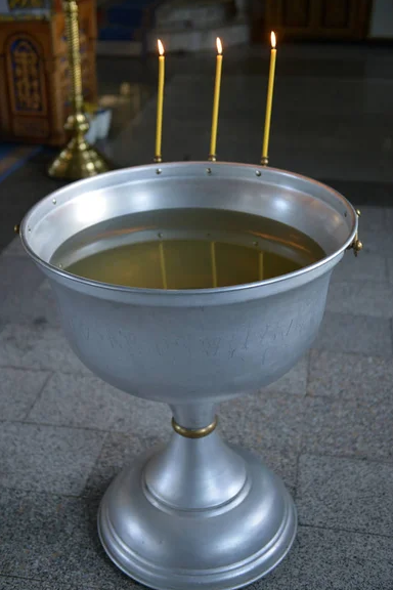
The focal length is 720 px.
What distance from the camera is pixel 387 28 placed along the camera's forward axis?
793cm

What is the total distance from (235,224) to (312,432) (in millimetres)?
863

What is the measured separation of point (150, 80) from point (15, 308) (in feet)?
13.4

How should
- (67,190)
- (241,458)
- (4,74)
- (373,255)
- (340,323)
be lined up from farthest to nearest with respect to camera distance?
(4,74), (373,255), (340,323), (241,458), (67,190)

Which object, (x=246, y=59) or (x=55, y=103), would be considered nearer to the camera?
(x=55, y=103)

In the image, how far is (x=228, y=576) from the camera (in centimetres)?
165

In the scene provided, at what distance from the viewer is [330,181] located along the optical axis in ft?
13.8

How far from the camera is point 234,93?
6028 millimetres

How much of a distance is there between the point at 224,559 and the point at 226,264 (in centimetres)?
71

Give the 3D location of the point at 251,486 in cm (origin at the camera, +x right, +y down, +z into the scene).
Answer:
(14, 48, 181)

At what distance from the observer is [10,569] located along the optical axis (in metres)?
1.72

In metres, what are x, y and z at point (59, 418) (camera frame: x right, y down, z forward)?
(-0.43, 0.38, 2.26)

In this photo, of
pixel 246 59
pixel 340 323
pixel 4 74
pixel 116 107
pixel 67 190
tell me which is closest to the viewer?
pixel 67 190

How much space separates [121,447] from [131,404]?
0.68ft

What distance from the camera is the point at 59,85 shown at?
4.57m

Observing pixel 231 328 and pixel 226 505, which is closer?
pixel 231 328

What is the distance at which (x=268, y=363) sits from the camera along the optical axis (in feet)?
4.46

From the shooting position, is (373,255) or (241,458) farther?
(373,255)

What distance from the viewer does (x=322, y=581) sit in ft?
5.53

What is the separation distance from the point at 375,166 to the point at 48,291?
2.36 metres

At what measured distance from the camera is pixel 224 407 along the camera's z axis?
229 centimetres

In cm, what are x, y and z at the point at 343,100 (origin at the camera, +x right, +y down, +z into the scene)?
(118, -156, 581)

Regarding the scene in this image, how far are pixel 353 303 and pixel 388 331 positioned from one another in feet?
0.78
